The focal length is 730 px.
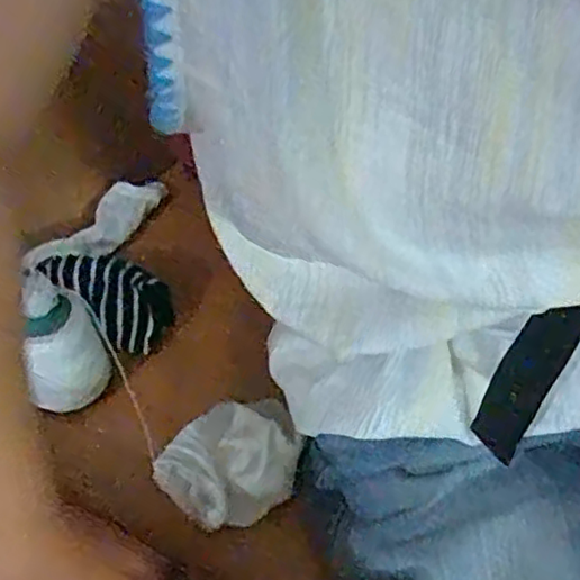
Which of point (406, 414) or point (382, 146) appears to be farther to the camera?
point (406, 414)

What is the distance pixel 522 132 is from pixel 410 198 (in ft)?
0.160

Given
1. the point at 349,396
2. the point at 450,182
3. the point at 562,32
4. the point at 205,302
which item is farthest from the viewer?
the point at 205,302

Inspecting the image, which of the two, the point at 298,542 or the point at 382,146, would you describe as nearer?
the point at 382,146

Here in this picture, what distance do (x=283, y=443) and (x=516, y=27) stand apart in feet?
1.179

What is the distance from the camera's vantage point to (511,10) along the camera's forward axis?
0.773 feet

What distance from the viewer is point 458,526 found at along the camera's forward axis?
1.320ft

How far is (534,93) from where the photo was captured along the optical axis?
0.246 m

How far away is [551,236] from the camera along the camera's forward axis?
29.9 cm

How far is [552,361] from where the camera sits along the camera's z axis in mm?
365

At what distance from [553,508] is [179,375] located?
14.29 inches

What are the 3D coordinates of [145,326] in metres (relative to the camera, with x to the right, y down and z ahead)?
(-0.121, 0.031, 0.620)

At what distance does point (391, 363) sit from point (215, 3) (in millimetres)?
232

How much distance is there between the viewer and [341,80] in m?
0.263

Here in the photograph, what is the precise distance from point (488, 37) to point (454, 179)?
50mm

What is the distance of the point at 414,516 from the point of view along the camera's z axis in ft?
1.383

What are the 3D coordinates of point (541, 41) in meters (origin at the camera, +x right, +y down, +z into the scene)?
(0.082, -0.081, 0.238)

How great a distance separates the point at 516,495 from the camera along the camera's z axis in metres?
0.400

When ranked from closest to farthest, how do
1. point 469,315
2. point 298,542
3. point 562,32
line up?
point 562,32 < point 469,315 < point 298,542

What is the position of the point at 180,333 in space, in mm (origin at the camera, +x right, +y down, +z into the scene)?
(-98, 39, 661)

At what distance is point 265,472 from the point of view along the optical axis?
1.695 feet

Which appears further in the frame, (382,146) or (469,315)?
(469,315)

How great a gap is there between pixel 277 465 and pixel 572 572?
217mm
